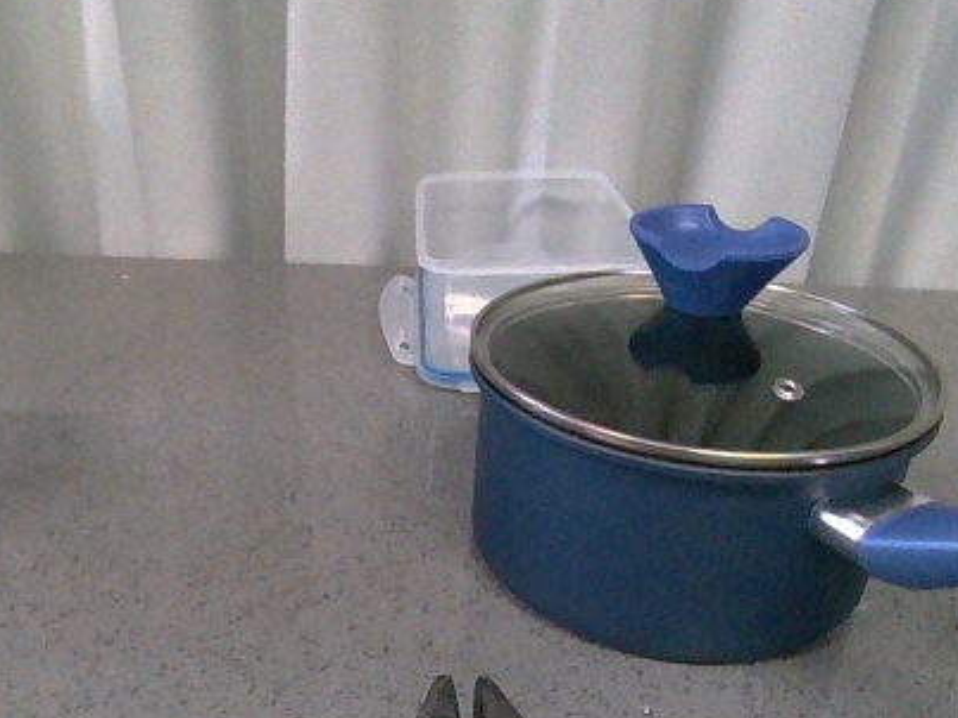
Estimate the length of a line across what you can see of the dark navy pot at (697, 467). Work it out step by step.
Physical span ≈ 14.7 cm
Opposite edges: (791, 225), (798, 650)
Apparent span = √((798 - 791)² + (650 - 225)²) = 425 px
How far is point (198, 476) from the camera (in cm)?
44.8
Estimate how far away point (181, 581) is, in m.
0.375
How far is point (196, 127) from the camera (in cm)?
68.7
